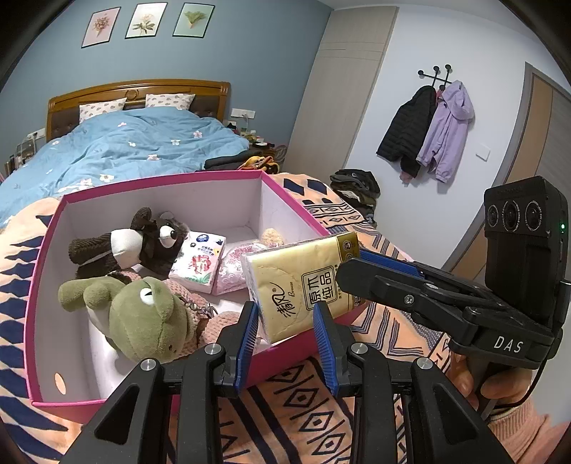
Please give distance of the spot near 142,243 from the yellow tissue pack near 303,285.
198 millimetres.
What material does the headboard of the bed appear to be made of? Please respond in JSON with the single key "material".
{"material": "wood"}
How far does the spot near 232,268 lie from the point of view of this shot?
246 millimetres.
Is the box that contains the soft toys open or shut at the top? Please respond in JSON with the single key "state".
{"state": "open"}
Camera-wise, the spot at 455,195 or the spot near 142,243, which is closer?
The spot near 142,243.
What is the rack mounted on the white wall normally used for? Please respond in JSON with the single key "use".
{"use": "hanging coats and other garments"}
